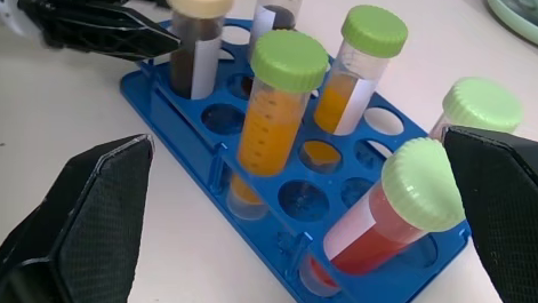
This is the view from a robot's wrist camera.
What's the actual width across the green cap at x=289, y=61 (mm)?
32
